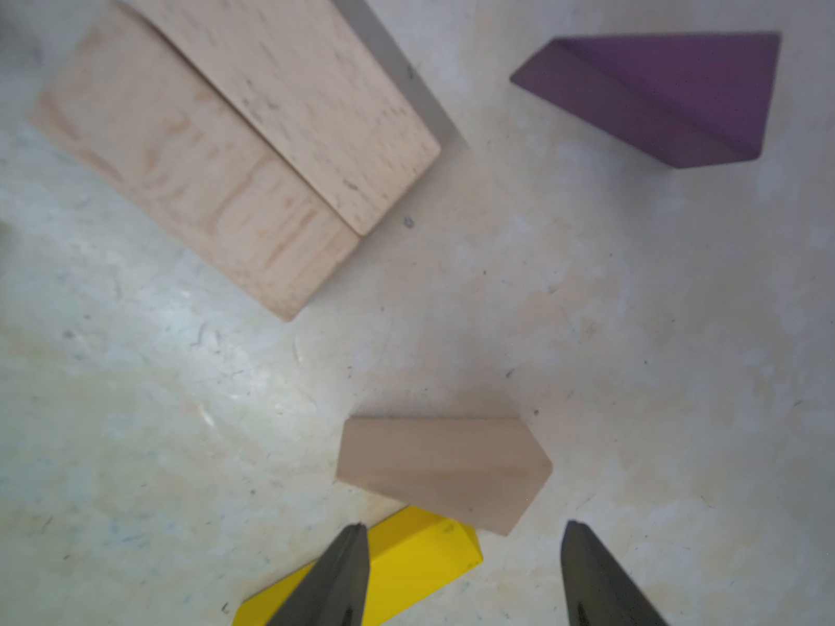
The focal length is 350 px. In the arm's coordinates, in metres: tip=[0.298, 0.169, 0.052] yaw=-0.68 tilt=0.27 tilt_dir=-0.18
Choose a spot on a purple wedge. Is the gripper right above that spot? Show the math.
Purple wedge: pixel (668, 92)
Spot straight below the gripper: (460, 485)
Offset right in the picture ≈ 0.049 m
Offset up in the picture ≈ 0.100 m
Picture right, in the arm's axes = (cos(yaw), sin(yaw)) = (cos(-0.68), sin(-0.68)) = (0.778, -0.629)
Picture up, in the arm's axes = (-sin(yaw), cos(yaw)) = (0.629, 0.778)
Move = offset right * picture right + offset up * picture up = 0.049 * (0.778, -0.629) + 0.100 * (0.629, 0.778) = (0.101, 0.047) m
New position = tip + move = (0.298, 0.169) + (0.101, 0.047) = (0.399, 0.216) m
Length of the move = sqrt(0.101^2 + 0.047^2) = 0.111 m
Lined up (within 0.02 m)? 0.111 >= 0.02, so no
